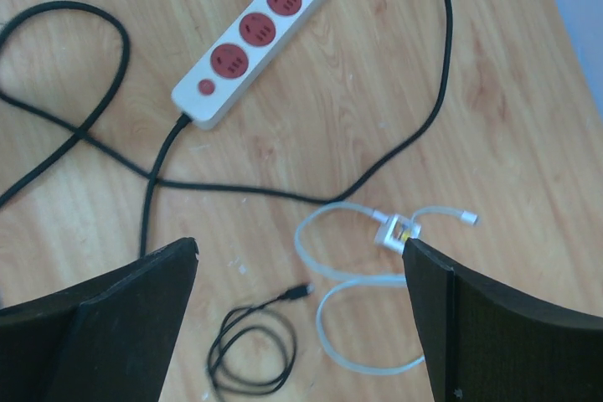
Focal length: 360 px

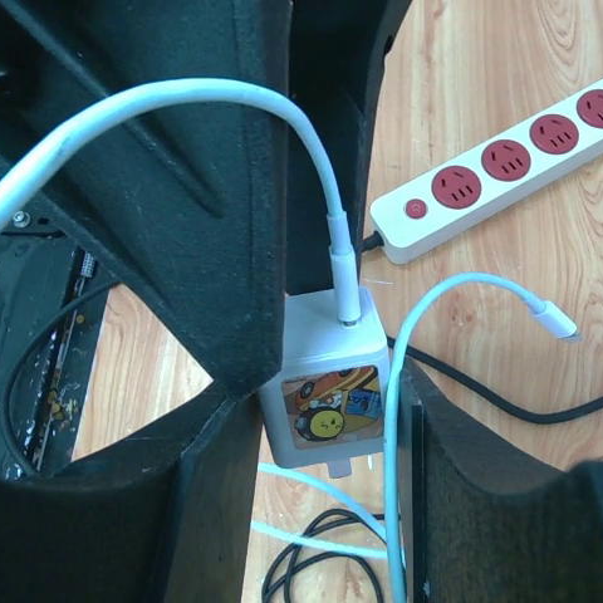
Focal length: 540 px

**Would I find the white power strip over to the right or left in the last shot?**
right

